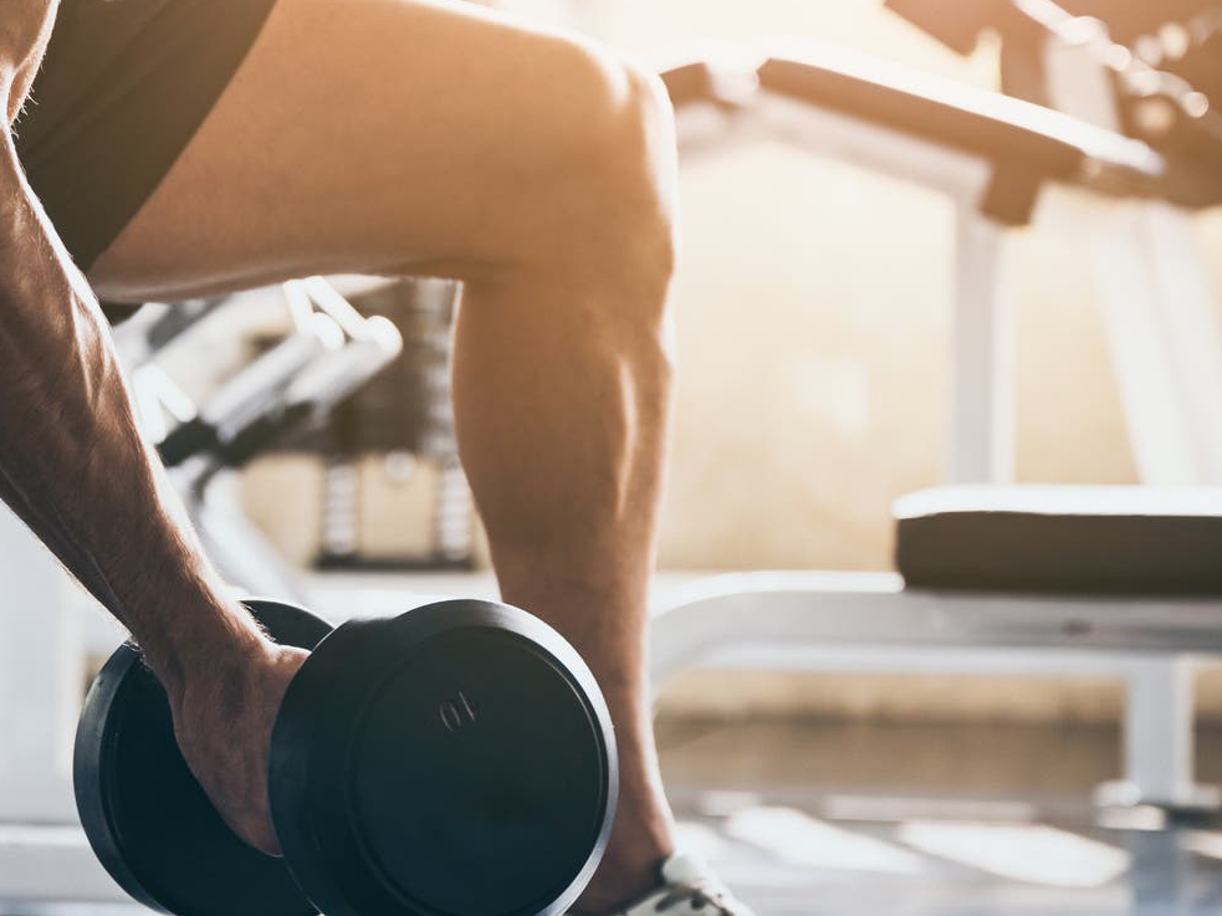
farther from camera: point column 197, row 198 or the black dumbbell at column 369, row 784?
=> point column 197, row 198
farther from camera: point column 129, row 242 or point column 484, row 680?
=> point column 129, row 242
What's the depth of point column 337, row 185 in this frame, in feet?
=> 6.1
